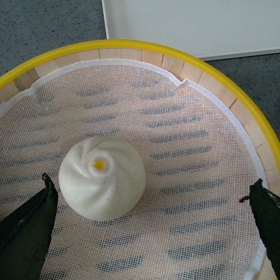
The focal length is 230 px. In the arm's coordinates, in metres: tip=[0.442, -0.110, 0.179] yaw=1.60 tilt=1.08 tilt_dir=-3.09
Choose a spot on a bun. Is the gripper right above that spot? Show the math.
Bun: at (102, 177)
Going straight down, the gripper lands at: (144, 225)
Gap right in the picture ≈ -0.025 m
Gap up in the picture ≈ 0.018 m
Picture right, in the arm's axes = (cos(yaw), sin(yaw)) = (cos(1.60), sin(1.60)) = (-0.029, 1.000)
Picture up, in the arm's axes = (-sin(yaw), cos(yaw)) = (-1.000, -0.029)
Move = gap right · picture right + gap up · picture up = -0.025 · (-0.029, 1.000) + 0.018 · (-1.000, -0.029) = (-0.017, -0.026) m
Goal = tip + move = (0.442, -0.110) + (-0.017, -0.026) = (0.425, -0.136) m
Distance to move = √((-0.017)² + (-0.026)²) = 0.031 m
Lined up (within 0.02 m)? 0.031 ≥ 0.02, so no
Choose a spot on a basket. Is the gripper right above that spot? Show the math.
Basket: at (177, 55)
Going straight down, the gripper lands at: (144, 225)
Gap right in the picture ≈ 0.024 m
Gap up in the picture ≈ 0.111 m
Picture right, in the arm's axes = (cos(yaw), sin(yaw)) = (cos(1.60), sin(1.60)) = (-0.029, 1.000)
Picture up, in the arm's axes = (-sin(yaw), cos(yaw)) = (-1.000, -0.029)
Move = gap right · picture right + gap up · picture up = 0.024 · (-0.029, 1.000) + 0.111 · (-1.000, -0.029) = (-0.112, 0.021) m
Goal = tip + move = (0.442, -0.110) + (-0.112, 0.021) = (0.330, -0.089) m
Distance to move = √((-0.112)² + 0.021²) = 0.114 m
Lined up (within 0.02 m)? 0.114 ≥ 0.02, so no
